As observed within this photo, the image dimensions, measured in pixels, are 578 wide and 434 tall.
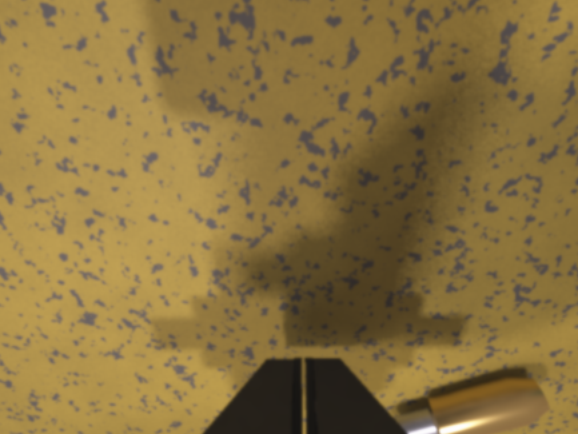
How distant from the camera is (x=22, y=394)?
0.398 feet

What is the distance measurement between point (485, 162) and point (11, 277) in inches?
5.03

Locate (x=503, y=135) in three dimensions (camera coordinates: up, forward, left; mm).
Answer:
(18, 77, -48)

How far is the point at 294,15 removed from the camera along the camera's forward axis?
2.68 inches

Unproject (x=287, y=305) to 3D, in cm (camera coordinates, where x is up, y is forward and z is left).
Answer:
(-2.6, 10.1, 0.0)

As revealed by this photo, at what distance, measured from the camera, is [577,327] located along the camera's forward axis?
102mm

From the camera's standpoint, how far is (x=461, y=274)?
9.4 centimetres

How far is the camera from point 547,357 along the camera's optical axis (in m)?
0.108

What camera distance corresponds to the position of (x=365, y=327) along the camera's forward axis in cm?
10.4

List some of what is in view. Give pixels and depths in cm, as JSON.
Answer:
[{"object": "plug", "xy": [477, 410], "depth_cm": 10.4}]

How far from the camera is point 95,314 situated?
104 millimetres

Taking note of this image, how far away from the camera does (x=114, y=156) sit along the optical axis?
0.082 m

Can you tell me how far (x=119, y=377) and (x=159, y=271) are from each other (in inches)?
1.89
